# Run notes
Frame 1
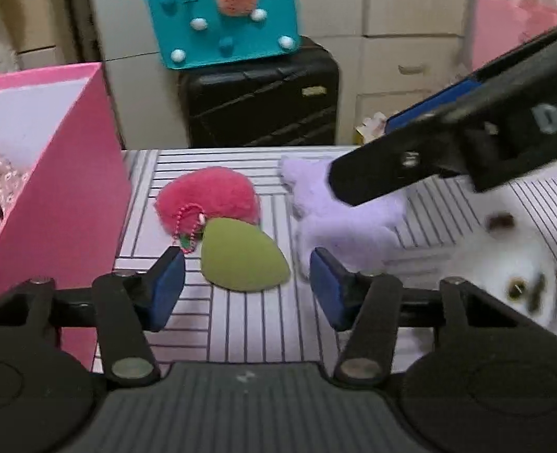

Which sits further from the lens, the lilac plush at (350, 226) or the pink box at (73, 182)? The lilac plush
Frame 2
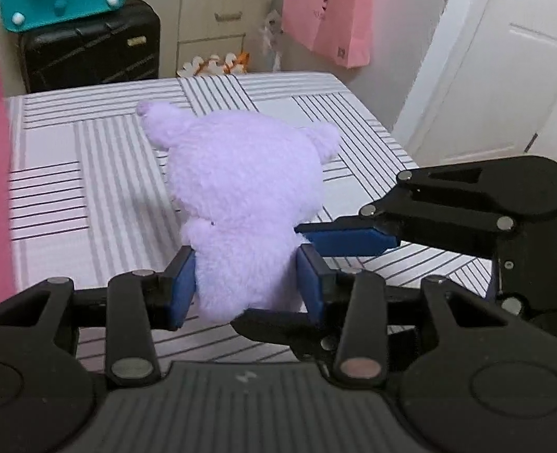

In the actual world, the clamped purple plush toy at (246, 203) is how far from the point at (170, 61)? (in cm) Approximately 117.3 cm
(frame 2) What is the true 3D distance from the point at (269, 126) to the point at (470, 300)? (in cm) Approximately 12.6 cm
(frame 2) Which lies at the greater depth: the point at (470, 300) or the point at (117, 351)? The point at (470, 300)
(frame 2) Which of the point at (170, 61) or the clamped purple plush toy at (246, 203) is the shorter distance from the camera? The clamped purple plush toy at (246, 203)
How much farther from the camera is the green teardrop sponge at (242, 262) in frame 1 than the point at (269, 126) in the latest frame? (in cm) 3.1 cm
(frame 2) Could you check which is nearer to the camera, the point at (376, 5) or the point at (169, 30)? The point at (376, 5)
